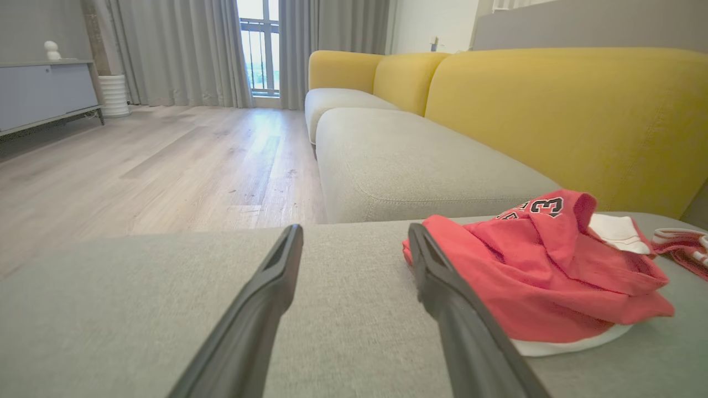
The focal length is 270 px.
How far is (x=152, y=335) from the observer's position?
7.85 inches

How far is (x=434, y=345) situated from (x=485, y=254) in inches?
3.54

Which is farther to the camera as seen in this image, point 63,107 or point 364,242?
point 63,107

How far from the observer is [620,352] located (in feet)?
0.660

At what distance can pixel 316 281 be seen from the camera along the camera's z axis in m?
0.259

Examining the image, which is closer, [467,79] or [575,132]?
[575,132]

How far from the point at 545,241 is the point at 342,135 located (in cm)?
78.3

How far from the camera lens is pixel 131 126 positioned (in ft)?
7.118

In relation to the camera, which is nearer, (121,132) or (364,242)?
(364,242)

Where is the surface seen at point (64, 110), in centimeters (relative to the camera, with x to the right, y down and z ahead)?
(-201.7, -70.1, 176.5)

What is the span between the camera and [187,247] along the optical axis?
0.311 m

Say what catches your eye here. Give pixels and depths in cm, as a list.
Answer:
- garment (553, 276): 21.2 cm
- yellow backrest (569, 116): 70.6 cm
- sofa seat (409, 160): 67.3 cm

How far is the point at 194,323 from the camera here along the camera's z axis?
21.1cm

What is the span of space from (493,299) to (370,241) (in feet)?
0.548

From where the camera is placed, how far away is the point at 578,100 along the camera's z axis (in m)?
0.679

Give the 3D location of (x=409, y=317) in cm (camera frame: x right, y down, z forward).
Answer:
(4.6, 8.8, 22.5)

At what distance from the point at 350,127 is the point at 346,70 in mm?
1806

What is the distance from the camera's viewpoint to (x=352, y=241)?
33.8 cm
